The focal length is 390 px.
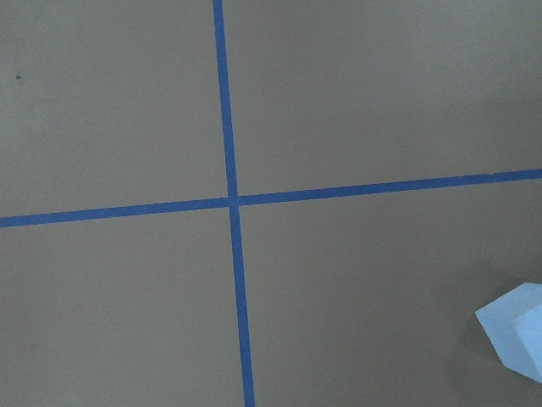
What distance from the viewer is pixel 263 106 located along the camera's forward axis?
417 millimetres

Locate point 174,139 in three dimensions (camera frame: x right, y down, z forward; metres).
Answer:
(-0.102, -0.069, 0.413)

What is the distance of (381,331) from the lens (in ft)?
1.288

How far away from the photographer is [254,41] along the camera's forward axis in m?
0.426

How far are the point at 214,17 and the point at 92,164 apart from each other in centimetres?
20.5

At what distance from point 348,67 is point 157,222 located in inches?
10.26

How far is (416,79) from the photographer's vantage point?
42.1cm

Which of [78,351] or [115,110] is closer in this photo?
[78,351]

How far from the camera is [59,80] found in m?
0.420

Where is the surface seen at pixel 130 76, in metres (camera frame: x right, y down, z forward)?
(-0.150, -0.137, 0.421)

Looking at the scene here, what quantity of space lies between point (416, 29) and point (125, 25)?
0.316 metres

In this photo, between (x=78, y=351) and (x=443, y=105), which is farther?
(x=443, y=105)

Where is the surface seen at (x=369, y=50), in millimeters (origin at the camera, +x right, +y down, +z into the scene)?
(107, -167, 425)

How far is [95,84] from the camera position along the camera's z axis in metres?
0.420

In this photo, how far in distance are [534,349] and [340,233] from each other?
19.1cm

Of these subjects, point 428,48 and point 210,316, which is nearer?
point 210,316

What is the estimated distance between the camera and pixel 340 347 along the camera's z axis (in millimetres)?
391

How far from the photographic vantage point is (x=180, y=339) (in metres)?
0.391

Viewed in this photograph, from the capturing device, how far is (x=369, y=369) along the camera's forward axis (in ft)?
1.276

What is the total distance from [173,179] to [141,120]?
2.82 inches

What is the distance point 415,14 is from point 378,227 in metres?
0.237
